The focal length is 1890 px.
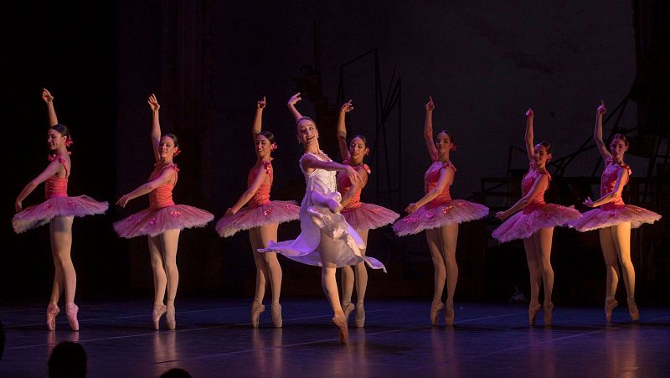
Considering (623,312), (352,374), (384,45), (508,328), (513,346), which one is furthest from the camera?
(384,45)

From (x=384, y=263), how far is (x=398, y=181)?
3.15 meters

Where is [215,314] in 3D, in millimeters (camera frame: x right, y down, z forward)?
(-1005, 1058, 15937)

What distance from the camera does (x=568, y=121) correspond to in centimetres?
2300

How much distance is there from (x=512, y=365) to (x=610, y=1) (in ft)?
46.3

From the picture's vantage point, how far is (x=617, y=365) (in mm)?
9508

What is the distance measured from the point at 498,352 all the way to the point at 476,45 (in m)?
13.4

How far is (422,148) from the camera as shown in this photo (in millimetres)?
24172

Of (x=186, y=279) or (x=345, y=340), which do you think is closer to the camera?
(x=345, y=340)

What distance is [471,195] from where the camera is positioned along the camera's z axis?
23.5 m

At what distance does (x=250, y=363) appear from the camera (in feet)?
32.1

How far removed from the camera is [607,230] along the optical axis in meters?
14.1

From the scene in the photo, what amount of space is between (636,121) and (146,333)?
11.6 m

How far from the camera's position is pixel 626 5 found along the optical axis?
2303cm

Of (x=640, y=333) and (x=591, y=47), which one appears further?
(x=591, y=47)

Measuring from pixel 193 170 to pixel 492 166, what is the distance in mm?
3724

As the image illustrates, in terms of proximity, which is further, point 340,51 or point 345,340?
point 340,51

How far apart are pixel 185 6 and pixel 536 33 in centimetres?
431

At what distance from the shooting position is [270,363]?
974cm

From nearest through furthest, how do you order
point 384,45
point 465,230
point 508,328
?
point 508,328, point 465,230, point 384,45

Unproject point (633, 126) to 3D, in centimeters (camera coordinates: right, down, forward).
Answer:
(365, -77, 2316)

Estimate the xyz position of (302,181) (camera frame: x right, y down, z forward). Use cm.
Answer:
(-37, -9, 2166)

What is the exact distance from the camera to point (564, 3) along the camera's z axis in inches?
910
